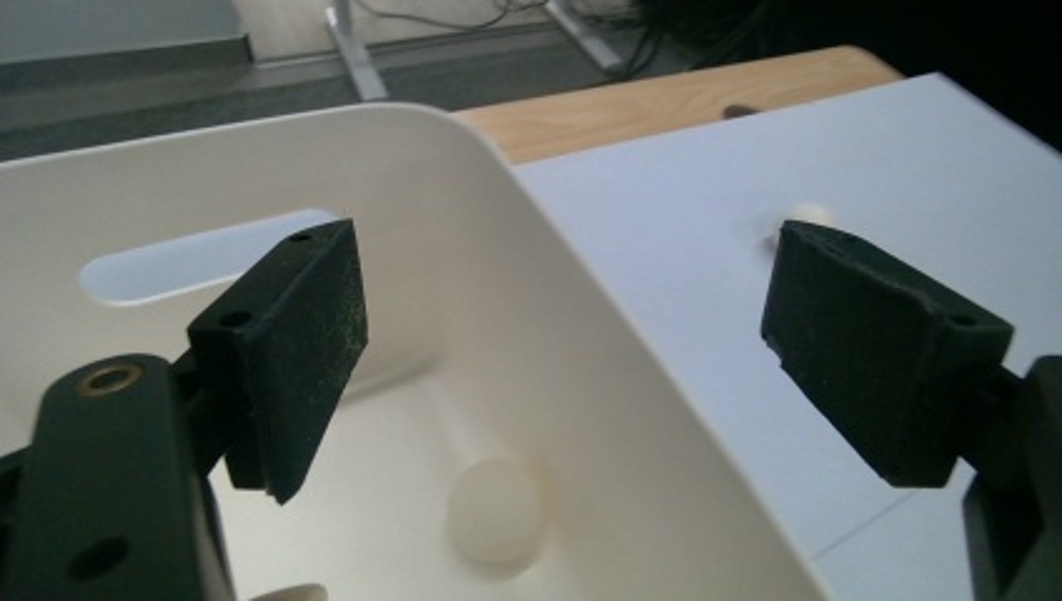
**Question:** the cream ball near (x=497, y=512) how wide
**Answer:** I'd put it at 44 millimeters.

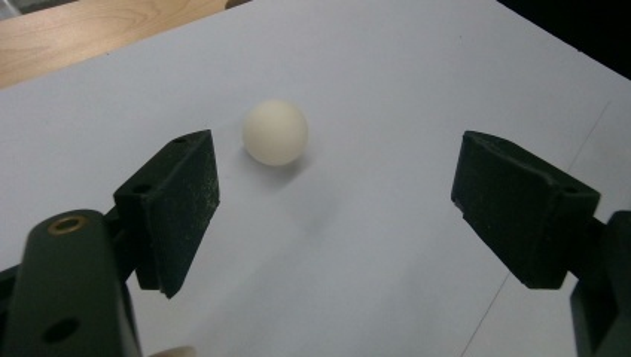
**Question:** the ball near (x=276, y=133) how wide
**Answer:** I'd put it at 37 millimeters.

